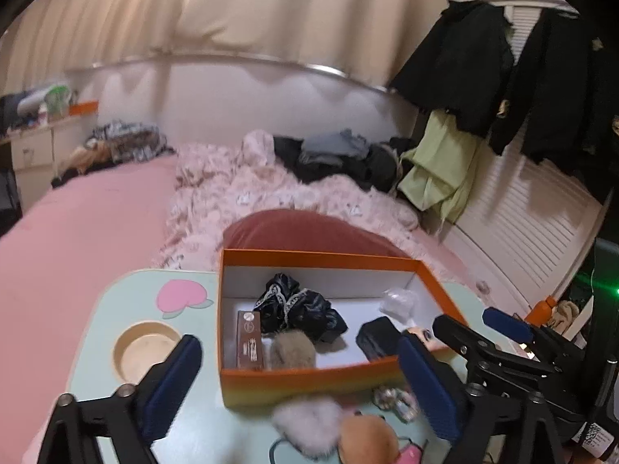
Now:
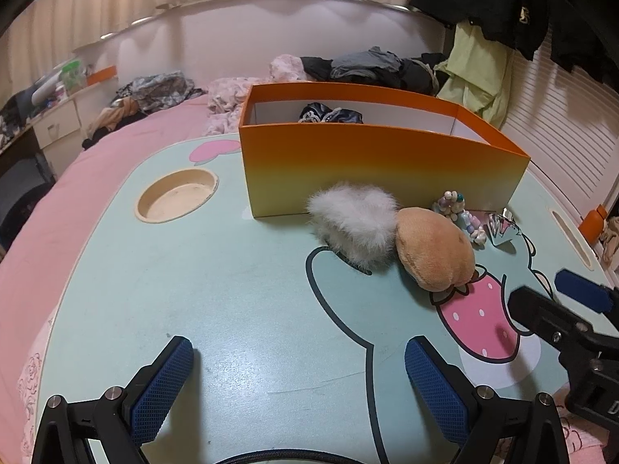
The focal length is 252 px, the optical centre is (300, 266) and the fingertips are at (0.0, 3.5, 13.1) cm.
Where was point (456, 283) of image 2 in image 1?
out of view
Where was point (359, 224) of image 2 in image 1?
[312, 440]
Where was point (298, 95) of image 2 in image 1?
[267, 261]
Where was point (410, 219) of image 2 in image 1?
[350, 434]
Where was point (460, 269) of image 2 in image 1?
out of view
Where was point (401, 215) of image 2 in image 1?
[344, 429]
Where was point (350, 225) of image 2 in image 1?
[305, 441]
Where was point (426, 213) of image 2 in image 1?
[363, 428]
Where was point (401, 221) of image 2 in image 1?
[344, 434]
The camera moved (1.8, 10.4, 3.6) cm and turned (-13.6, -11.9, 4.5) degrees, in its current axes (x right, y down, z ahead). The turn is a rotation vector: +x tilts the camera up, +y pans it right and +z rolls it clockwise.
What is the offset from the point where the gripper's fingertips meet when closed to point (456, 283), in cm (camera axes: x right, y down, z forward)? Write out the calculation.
Match in image 1: out of view, so can't triangulate
Depth ≈ 11.6 cm
Right of the camera ≈ 8.4 cm
Down from the camera ≈ 0.9 cm
Offset = (right, down, depth) - fingertips = (8.4, 0.9, 11.6) - (0.0, 3.5, 13.1) = (8.4, -2.6, -1.5) cm
Between the fingers? no
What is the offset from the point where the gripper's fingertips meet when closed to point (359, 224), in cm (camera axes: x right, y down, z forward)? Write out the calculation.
Match in image 1: (312, 440)
Lens distortion: too large to triangulate
Depth ≈ 12.8 cm
Right of the camera = (x - centre x) · depth / focal length = (359 - 300) · 12.8 / 252 = 3.0 cm
Down from the camera = (y - centre y) · depth / focal length = (224 - 266) · 12.8 / 252 = -2.1 cm
Offset = (right, down, depth) - fingertips = (3.0, -2.1, 12.8) - (0.0, 3.5, 13.1) = (3.0, -5.6, -0.3) cm
Between the fingers? no
